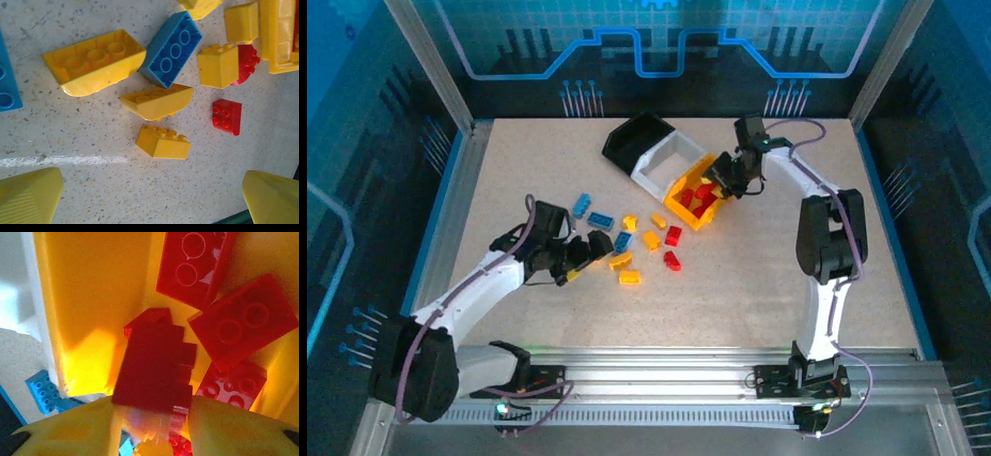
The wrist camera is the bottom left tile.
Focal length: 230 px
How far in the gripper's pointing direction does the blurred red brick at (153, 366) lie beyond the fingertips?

0.5 centimetres

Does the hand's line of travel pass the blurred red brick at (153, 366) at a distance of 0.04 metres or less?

yes

